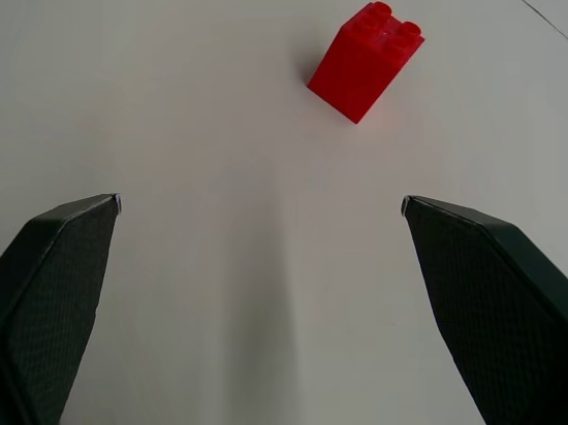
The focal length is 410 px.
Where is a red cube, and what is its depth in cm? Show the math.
Position in the image: (365, 60)
Edge pixels: (328, 102), (395, 18)
Span in pixels = √((395 - 328)² + (102 - 18)²) = 107 px
Physical span ≈ 4.8 cm
Depth = focal length · physical span / span in pixels = 410 · 4.8 / 107 = 18.4 cm
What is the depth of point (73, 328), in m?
0.07
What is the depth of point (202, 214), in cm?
15.4
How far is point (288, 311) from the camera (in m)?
0.14
